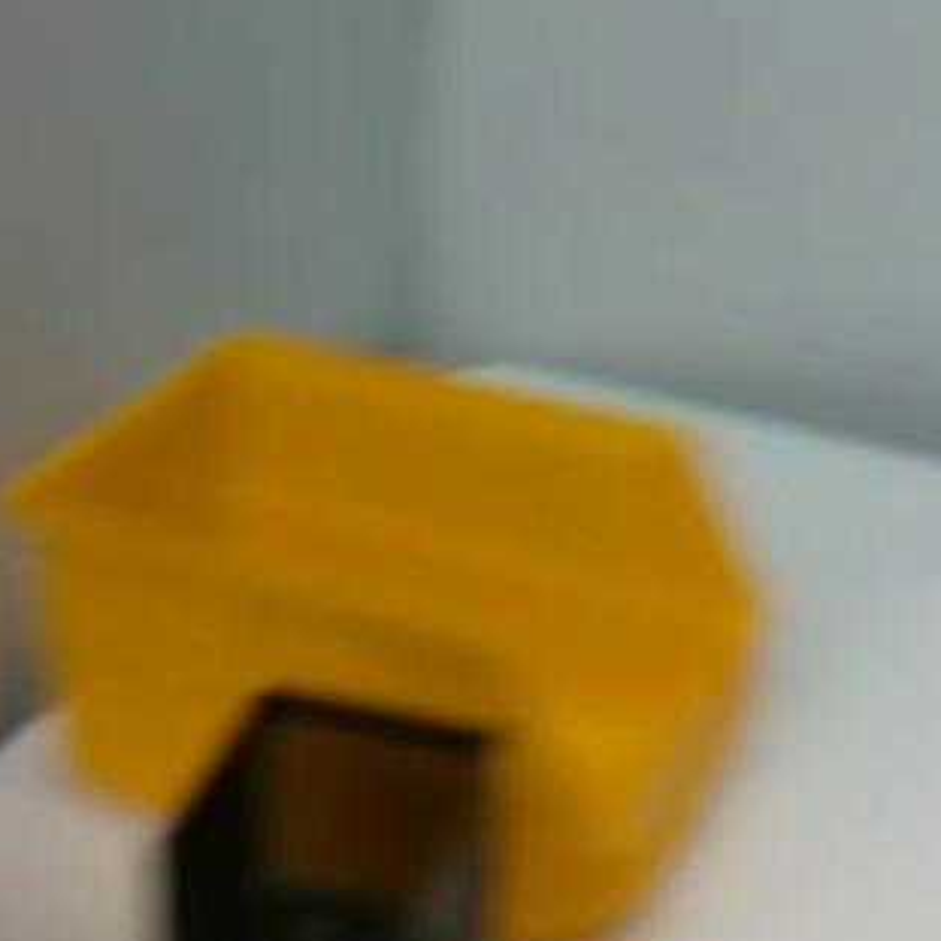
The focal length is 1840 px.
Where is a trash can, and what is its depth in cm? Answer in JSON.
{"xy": [400, 549], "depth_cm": 67.4}
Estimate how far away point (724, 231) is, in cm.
88.0
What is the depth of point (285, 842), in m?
0.524
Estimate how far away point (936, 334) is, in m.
0.854
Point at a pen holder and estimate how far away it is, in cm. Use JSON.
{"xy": [328, 854], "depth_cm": 51.9}
